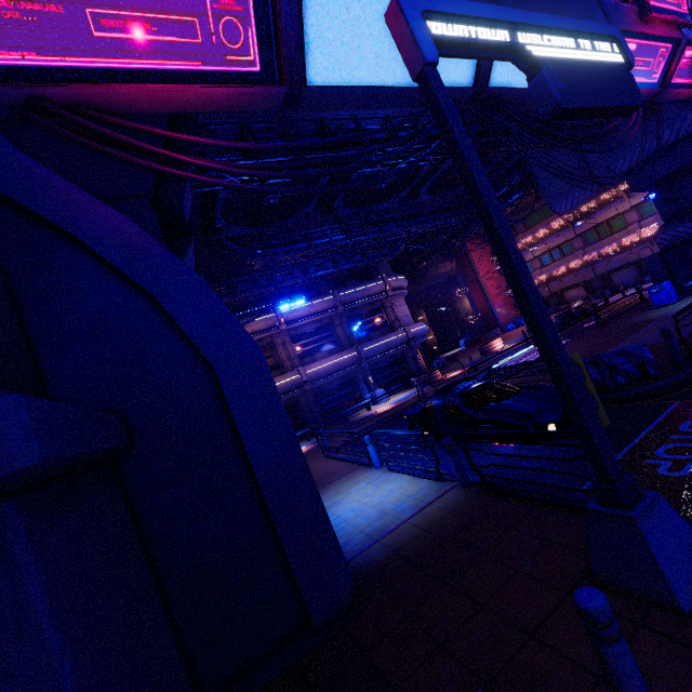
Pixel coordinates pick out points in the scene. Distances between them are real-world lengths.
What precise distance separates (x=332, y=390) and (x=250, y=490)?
69.5ft

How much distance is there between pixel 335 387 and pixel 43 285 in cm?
2237

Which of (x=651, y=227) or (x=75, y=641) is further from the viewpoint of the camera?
(x=651, y=227)

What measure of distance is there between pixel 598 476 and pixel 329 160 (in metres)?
6.61

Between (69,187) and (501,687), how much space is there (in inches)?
315

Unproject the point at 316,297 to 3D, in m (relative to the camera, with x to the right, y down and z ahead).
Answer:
(-2.26, -3.66, 26.31)

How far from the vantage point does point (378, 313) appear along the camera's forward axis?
97.1ft

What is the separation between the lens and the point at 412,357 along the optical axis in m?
29.5

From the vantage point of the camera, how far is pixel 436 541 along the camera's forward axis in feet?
19.5

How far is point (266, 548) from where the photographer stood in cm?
520

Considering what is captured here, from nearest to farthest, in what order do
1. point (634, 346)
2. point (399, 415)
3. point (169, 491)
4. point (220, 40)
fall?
point (169, 491)
point (220, 40)
point (634, 346)
point (399, 415)

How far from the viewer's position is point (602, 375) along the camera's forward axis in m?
9.39

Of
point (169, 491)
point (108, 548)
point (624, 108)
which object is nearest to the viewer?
point (108, 548)

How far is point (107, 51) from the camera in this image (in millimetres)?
4840

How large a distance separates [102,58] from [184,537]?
22.3 feet

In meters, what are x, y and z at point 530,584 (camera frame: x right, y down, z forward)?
(2.27, 2.94, 4.27)

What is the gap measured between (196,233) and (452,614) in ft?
60.8

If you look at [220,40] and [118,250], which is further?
[220,40]

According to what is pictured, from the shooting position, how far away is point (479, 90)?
8422mm

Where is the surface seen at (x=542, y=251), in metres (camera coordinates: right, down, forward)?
(22.24, -10.72, 39.22)

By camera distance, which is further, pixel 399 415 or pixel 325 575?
pixel 399 415

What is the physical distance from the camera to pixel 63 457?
2332 mm

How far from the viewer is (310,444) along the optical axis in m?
20.4
